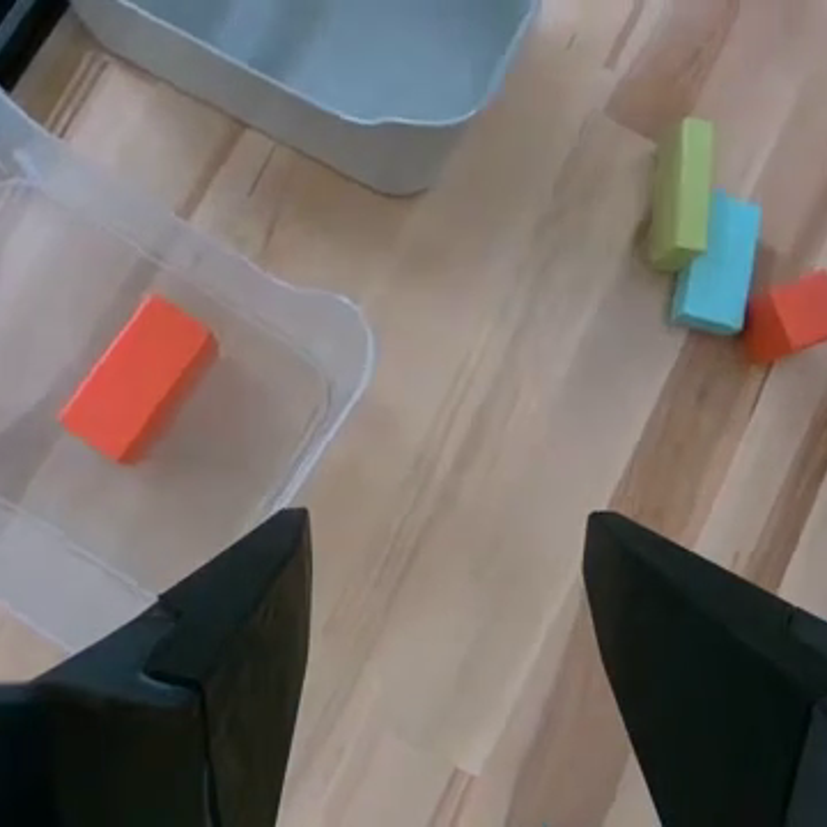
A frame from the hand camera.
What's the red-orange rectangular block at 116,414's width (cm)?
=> 3.2 centimetres
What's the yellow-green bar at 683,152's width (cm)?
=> 2.6 centimetres
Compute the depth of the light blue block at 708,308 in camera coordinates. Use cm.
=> 33.5 centimetres
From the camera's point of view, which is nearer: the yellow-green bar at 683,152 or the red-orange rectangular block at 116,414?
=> the red-orange rectangular block
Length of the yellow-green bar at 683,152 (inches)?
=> 2.7 inches
